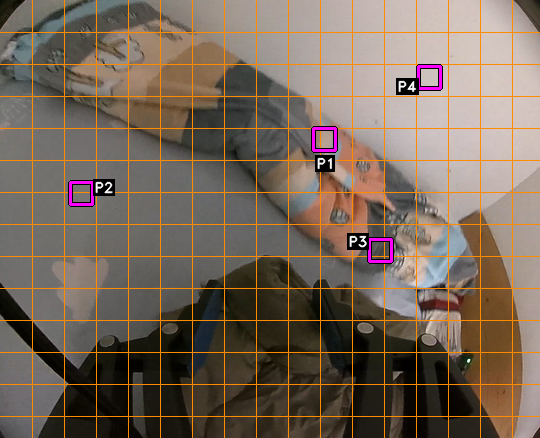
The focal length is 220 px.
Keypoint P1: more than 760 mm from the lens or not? no
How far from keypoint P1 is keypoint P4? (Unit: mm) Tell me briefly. The 3D distance between keypoint P4 and keypoint P1 comes to 563 mm.
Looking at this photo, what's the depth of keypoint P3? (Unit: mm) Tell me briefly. Looking through the camera, keypoint P3 is about 482 mm away.
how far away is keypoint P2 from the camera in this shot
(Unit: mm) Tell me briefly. The depth of keypoint P2 is 230 mm.
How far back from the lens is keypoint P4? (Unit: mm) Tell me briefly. The estimated depth of keypoint P4 from the camera is 525 mm.
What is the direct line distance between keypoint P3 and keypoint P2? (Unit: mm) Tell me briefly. Between keypoint P3 and keypoint P2, the distance is 597 mm.
